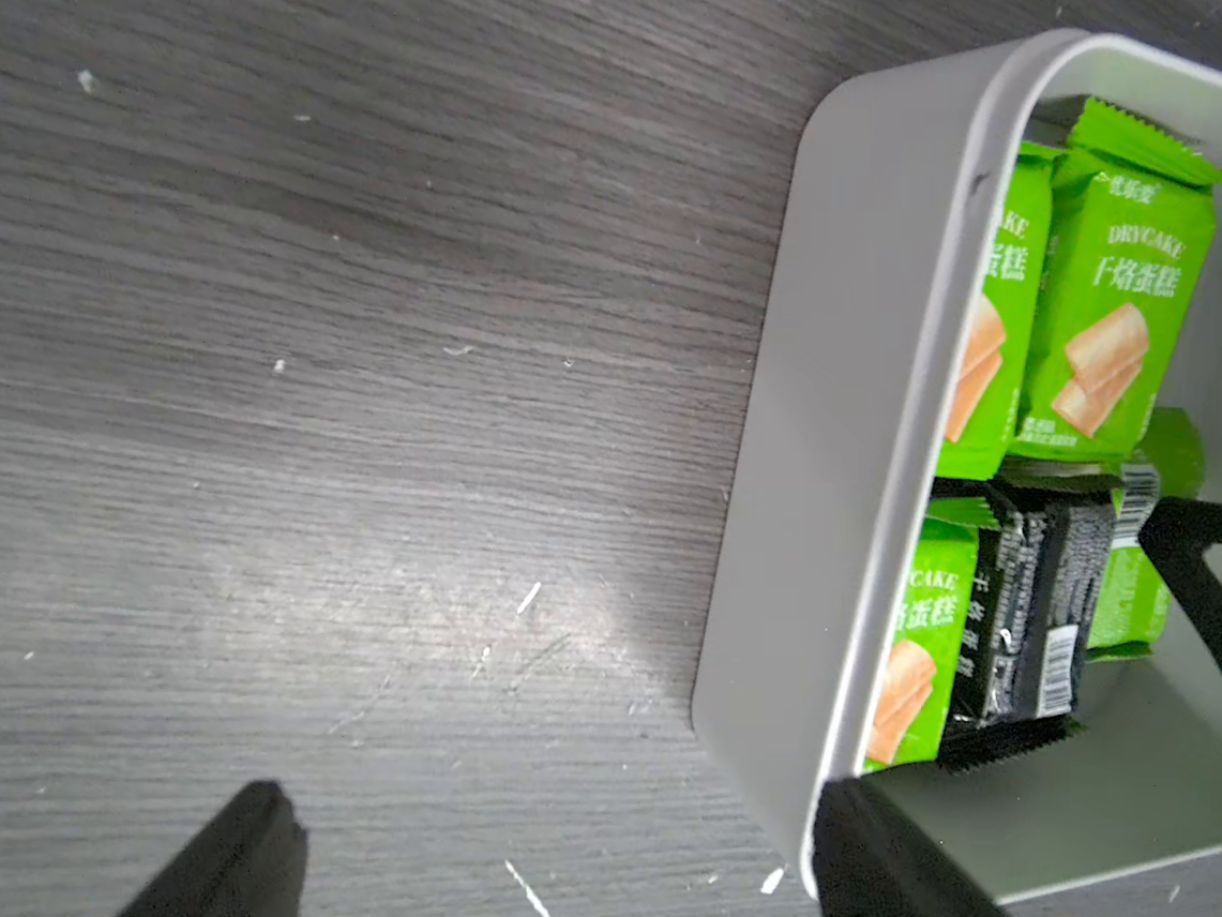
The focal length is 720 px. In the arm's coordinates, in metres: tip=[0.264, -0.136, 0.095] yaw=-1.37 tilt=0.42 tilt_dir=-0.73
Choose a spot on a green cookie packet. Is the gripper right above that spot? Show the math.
Green cookie packet: at (921, 662)
Going straight down, the gripper lands at: (415, 572)
Gap right in the picture ≈ 0.120 m
Gap up in the picture ≈ -0.024 m
Picture right, in the arm's axes = (cos(yaw), sin(yaw)) = (cos(-1.37), sin(-1.37)) = (0.199, -0.980)
Picture up, in the arm's axes = (-sin(yaw), cos(yaw)) = (0.980, 0.199)
Move = gap right · picture right + gap up · picture up = 0.120 · (0.199, -0.980) + (-0.024) · (0.980, 0.199) = (0.000, -0.122) m
New position = tip + move = (0.264, -0.136) + (0.000, -0.122) = (0.264, -0.258) m
Length of the move = √(0.000² + (-0.122)²) = 0.122 m
Lined up (within 0.02 m)? 0.122 ≥ 0.02, so no
